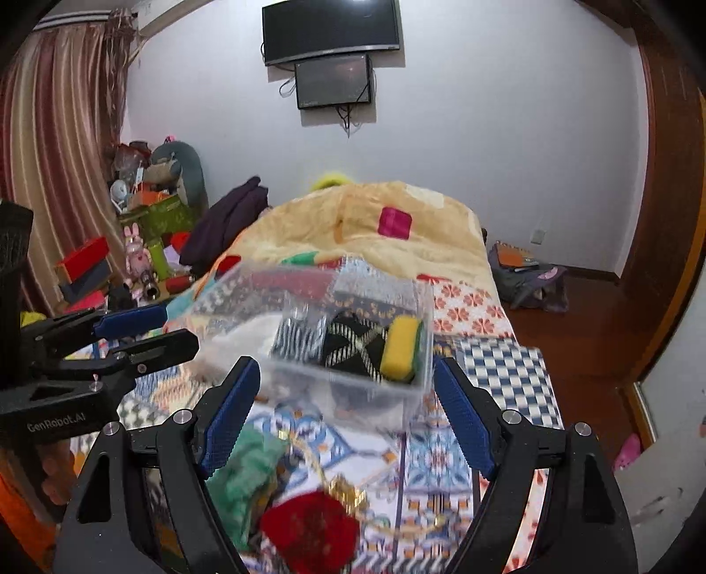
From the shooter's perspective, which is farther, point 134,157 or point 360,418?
point 134,157

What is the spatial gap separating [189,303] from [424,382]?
626 millimetres

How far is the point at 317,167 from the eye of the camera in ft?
4.781

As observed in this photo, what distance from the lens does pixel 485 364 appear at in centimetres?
30.1

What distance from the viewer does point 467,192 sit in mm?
1368

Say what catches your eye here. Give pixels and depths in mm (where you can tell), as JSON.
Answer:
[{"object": "yellow blanket", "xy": [375, 230], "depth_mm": 704}, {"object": "clear plastic bin", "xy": [375, 384]}, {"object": "bag", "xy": [524, 274], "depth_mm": 1154}, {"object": "black patterned cloth", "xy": [353, 348], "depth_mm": 262}, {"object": "green cloth", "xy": [247, 468], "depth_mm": 163}, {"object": "yellow sponge", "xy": [401, 342], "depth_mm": 253}]

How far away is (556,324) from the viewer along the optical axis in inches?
43.05

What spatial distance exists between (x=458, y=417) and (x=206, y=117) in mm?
1962

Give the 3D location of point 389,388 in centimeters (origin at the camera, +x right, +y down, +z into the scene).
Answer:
(3.4, 7.2, 19.6)

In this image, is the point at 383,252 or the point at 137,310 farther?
the point at 383,252

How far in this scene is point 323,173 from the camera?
1.477 meters

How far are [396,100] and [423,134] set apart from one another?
235mm

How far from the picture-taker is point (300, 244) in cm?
73.2

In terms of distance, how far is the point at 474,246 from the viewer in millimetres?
686

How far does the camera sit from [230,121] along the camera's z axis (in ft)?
4.427

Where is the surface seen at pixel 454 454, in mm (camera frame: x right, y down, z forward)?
(103, 152, 210)

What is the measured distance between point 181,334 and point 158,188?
193.2cm

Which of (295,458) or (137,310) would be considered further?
(295,458)
